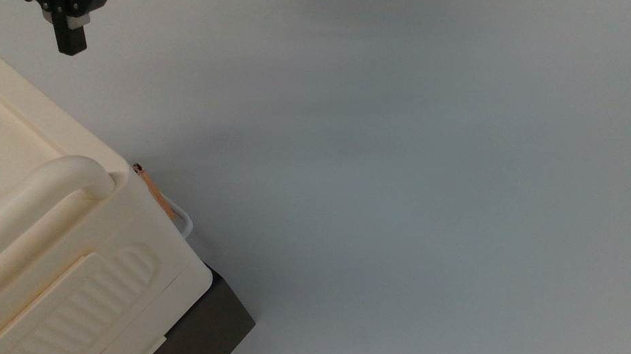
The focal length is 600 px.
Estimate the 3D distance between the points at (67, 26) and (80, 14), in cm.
2.8
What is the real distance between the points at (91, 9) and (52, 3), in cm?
3.4
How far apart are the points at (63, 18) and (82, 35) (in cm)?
2.1
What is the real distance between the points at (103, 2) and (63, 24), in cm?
4.1
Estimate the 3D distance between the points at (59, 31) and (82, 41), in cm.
1.9
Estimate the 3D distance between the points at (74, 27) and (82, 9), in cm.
3.0
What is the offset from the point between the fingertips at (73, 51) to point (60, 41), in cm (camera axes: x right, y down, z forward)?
-0.3, -0.5, -1.5
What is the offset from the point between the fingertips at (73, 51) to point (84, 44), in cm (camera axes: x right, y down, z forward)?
1.4, -0.4, -0.8
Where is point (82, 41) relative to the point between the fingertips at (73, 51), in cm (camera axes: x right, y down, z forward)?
1.3, -0.6, -0.9
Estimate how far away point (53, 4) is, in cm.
51.8
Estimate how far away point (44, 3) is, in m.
0.517
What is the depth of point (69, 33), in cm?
53.3
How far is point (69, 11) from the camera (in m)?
0.517
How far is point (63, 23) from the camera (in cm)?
52.5
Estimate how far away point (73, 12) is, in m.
0.519
